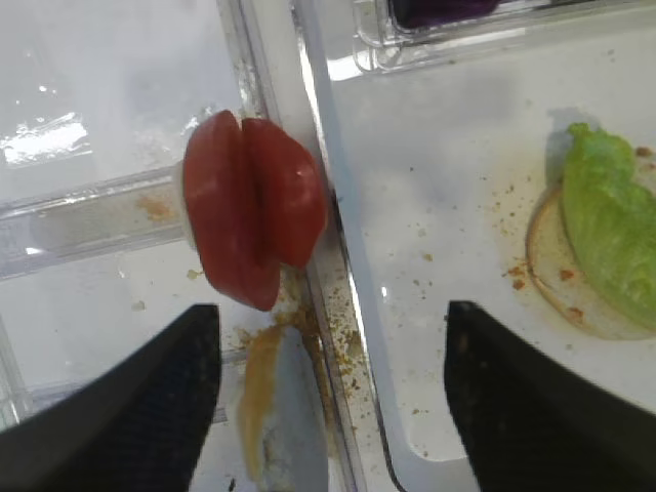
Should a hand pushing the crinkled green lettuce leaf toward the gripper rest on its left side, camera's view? no
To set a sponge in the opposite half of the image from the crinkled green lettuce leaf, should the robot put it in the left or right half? left
